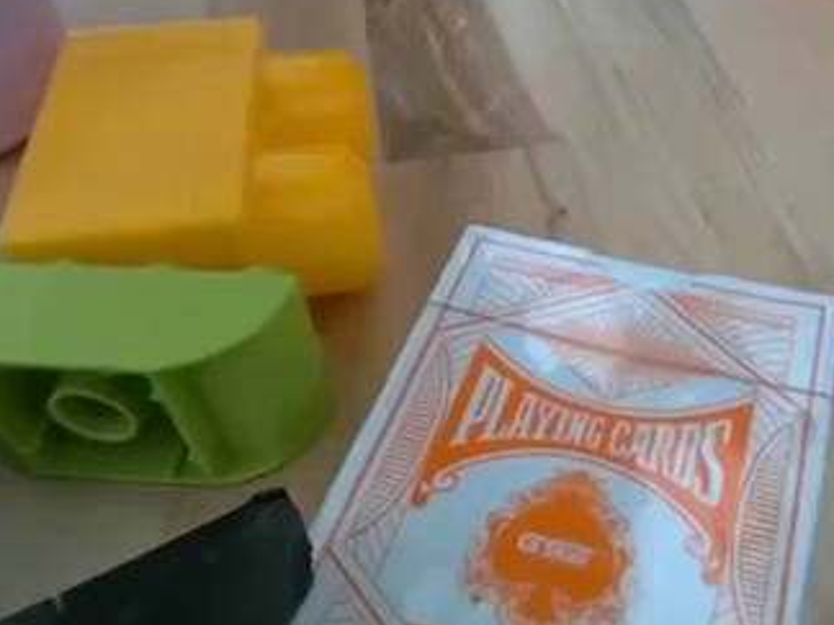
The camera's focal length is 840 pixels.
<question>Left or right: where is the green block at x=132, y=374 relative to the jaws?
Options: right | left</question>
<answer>left</answer>
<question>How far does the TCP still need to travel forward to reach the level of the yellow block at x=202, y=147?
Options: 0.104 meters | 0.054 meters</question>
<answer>0.054 meters</answer>
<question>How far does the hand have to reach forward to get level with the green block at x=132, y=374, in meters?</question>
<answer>0.023 meters</answer>
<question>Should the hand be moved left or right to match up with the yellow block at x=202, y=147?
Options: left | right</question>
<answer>left</answer>
